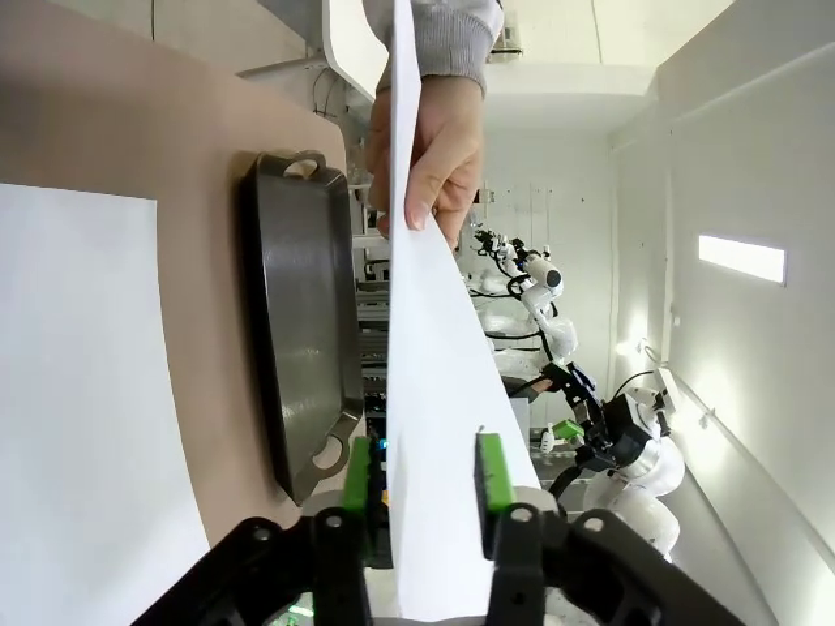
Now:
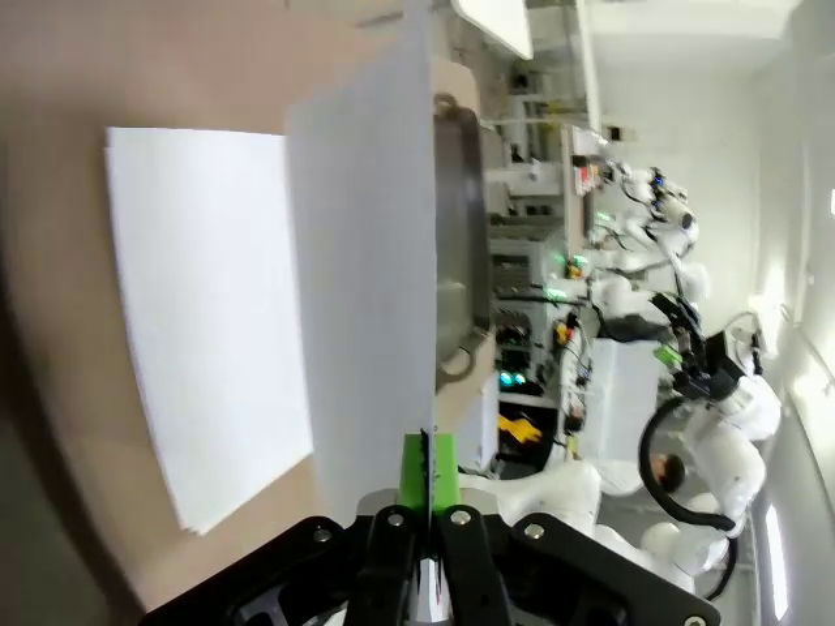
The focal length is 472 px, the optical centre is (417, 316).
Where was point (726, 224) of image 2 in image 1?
[585, 277]
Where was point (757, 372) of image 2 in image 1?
[664, 433]
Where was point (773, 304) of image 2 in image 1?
[637, 347]
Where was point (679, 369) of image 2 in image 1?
[582, 443]
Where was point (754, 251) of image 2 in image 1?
[615, 300]
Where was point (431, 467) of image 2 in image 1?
on the gripper
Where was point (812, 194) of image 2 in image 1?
[674, 241]
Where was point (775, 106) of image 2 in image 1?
[635, 159]
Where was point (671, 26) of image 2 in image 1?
[533, 87]
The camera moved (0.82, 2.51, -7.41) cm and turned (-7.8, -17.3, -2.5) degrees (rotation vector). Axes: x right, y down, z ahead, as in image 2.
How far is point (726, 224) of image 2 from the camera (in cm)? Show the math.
Same point in image 1: (585, 277)
Lens distortion: too large to triangulate
Estimated depth ≈ 396.5 cm
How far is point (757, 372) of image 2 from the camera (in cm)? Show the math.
Same point in image 1: (664, 433)
Lens distortion: too large to triangulate
Estimated depth ≈ 54.1 cm
